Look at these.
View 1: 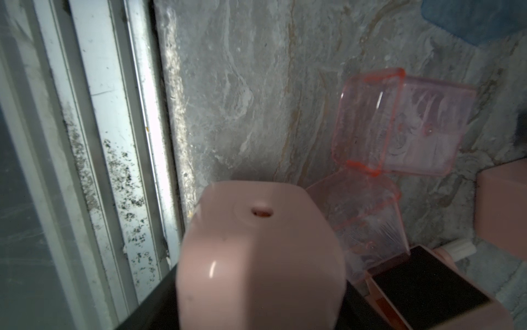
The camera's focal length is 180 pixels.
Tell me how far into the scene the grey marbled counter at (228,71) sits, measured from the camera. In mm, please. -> about 111 millimeters
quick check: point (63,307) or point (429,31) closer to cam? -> point (429,31)
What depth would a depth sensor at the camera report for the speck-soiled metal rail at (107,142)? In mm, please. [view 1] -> about 115 millimeters
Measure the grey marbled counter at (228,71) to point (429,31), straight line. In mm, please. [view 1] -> about 127 millimeters
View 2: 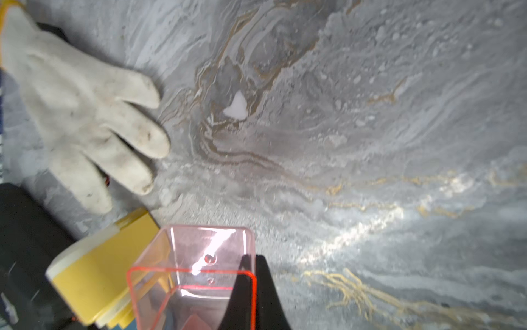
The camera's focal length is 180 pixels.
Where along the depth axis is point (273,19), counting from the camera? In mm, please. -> about 118 millimeters
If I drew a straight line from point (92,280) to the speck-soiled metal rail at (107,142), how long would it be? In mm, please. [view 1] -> about 98 millimeters
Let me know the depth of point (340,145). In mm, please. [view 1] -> about 128 millimeters
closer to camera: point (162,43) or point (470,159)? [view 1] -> point (162,43)
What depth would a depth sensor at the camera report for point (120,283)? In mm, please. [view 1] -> about 138 millimeters
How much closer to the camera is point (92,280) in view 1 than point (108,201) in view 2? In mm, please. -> 53 millimeters
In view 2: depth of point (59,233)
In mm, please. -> about 330 millimeters
